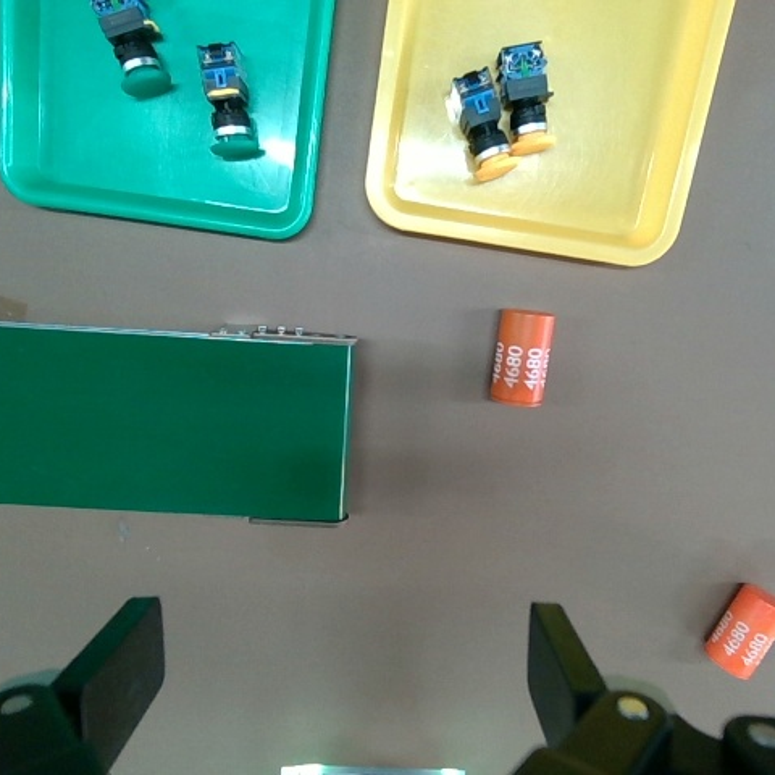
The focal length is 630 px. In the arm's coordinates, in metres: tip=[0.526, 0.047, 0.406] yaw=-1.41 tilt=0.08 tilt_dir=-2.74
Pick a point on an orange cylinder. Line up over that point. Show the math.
Orange cylinder: at (523, 335)
Spot straight below the gripper: (368, 368)
Gap right in the image ≈ 0.133 m
Gap up in the image ≈ 0.032 m
Image right, in the arm's axes = (cos(yaw), sin(yaw)) = (cos(-1.41), sin(-1.41)) = (0.160, -0.987)
Image up, in the arm's axes = (-sin(yaw), cos(yaw)) = (0.987, 0.160)
Move = gap right × image right + gap up × image up = 0.133 × (0.160, -0.987) + 0.032 × (0.987, 0.160) = (0.053, -0.126) m
Target = tip + move = (0.526, 0.047) + (0.053, -0.126) = (0.579, -0.079) m
Length of the move = √(0.053² + (-0.126)²) = 0.137 m
Lined up to begin with (within 0.02 m)? 0.137 ≥ 0.02, so no
